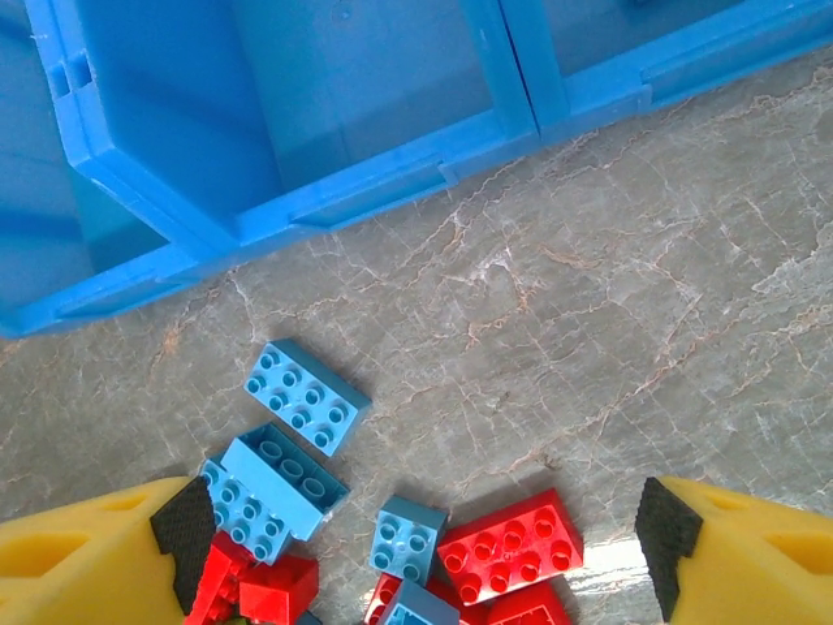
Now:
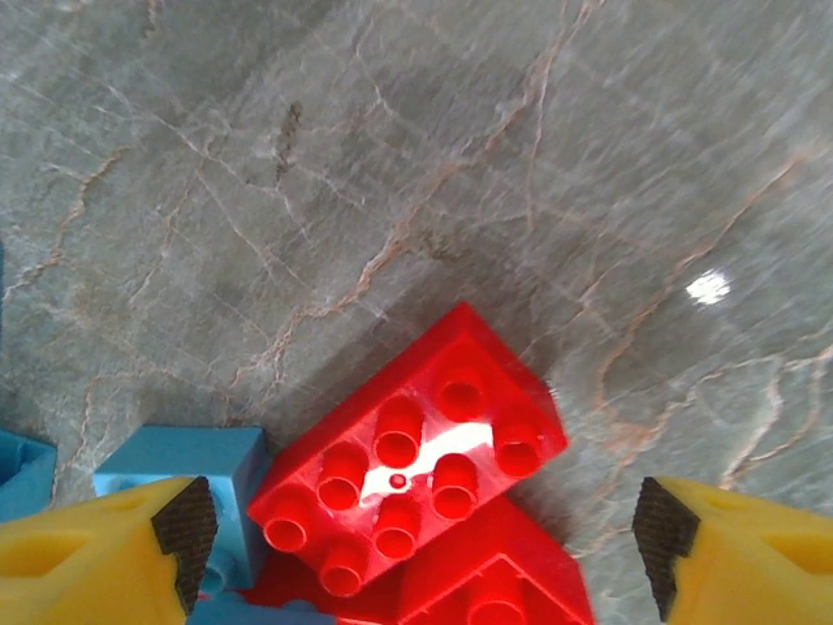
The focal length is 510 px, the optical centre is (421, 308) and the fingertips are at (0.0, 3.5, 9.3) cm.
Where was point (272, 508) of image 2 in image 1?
[450, 550]
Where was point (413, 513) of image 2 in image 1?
[509, 573]
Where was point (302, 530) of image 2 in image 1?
[461, 564]
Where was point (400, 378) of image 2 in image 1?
[518, 512]
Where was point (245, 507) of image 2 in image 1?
[435, 546]
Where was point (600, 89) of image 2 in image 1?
[628, 424]
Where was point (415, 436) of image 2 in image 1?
[521, 538]
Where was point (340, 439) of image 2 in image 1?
[486, 530]
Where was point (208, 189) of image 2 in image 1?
[463, 410]
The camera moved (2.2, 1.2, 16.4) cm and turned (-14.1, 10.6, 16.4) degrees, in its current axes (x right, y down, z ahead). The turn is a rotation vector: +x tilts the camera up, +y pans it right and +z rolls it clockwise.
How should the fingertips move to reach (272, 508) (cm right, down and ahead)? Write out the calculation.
Same point in image 1: (450, 550)
Lens distortion: small
Without the rotation = (450, 550) rotated by (14.1, -10.6, -16.4) degrees = (402, 407)
Disparity in x = 402 − 272 = 130 px
Pixels from centre = 402 − 421 = -19 px
Depth = (focal length × move right − pixels from centre × move ahead) ÷ disparity = (510 × 2.2 − (-19) × 16.4) ÷ 130 = (1122 − (-311.6)) ÷ 130 = 1433.6 ÷ 130 = 11.0 cm
Right of the camera = (x − centre x) × depth ÷ focal length = (272 − 421) × 11.0 ÷ 510 = -3.2 cm
Down from the camera = (y − centre y) × depth ÷ focal length = (508 − 308) × 11.0 ÷ 510 = 4.3 cm
From the fingertips = (right, down, depth) − fingertips = (-3.2, 4.3, 11.0) − (0.0, 3.5, 9.3) = (-3.2, 0.8, 1.7) cm
Between the fingers? maybe
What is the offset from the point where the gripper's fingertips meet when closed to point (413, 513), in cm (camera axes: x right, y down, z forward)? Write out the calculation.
Same point in image 1: (509, 573)
Lens distortion: small
Without the rotation = (509, 573) rotated by (14.1, -10.6, -16.4) degrees = (458, 408)
Disparity in y = 408 − 513 = -105 px
Pixels from centre = 408 − 308 = 100 px
Depth = (focal length × move down − pixels from centre × move ahead) ÷ disparity = (510 × 1.2 − 100 × 16.4) ÷ (-105) = (612 − 1640) ÷ (-105) = -1028 ÷ (-105) = 9.8 cm
Right of the camera = (x − centre x) × depth ÷ focal length = (413 − 421) × 9.8 ÷ 510 = -0.2 cm
Down from the camera = (y − centre y) × depth ÷ focal length = (513 − 308) × 9.8 ÷ 510 = 3.9 cm
From the fingertips = (right, down, depth) − fingertips = (-0.2, 3.9, 9.8) − (0.0, 3.5, 9.3) = (-0.2, 0.4, 0.5) cm
Between the fingers? yes
